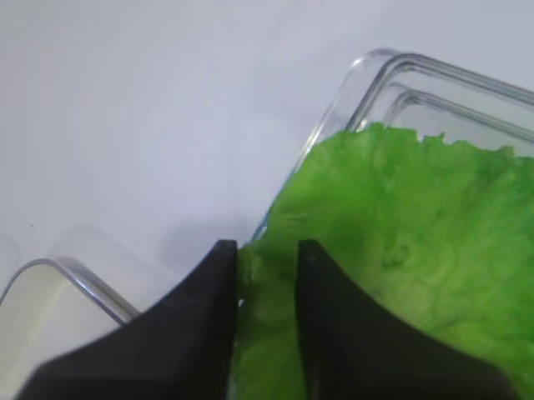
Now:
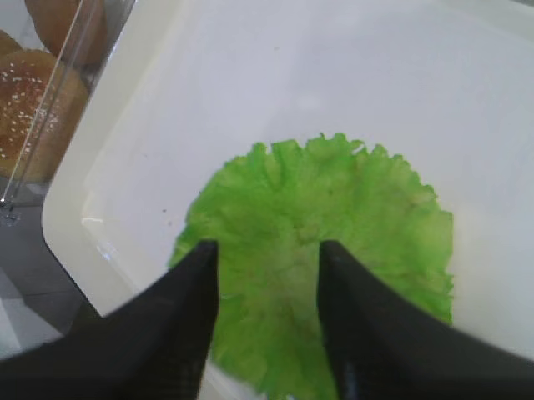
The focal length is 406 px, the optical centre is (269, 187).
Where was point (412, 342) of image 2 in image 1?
on the gripper
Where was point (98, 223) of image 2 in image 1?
out of view
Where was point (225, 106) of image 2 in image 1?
out of view
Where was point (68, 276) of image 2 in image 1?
out of view
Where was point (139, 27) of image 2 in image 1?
out of view
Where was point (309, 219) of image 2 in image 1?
moved
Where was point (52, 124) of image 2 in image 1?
out of view
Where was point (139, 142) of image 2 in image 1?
out of view
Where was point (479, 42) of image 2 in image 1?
out of view
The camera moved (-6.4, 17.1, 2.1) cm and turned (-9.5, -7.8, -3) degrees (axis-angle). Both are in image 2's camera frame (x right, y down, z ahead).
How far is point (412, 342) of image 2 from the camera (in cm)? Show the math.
Match in image 1: it moves with the camera, so can't triangulate
Depth by eye ≈ 6.5 cm
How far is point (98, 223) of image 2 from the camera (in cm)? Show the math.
Match in image 1: out of view, so can't triangulate
Depth by eye ≈ 28.5 cm
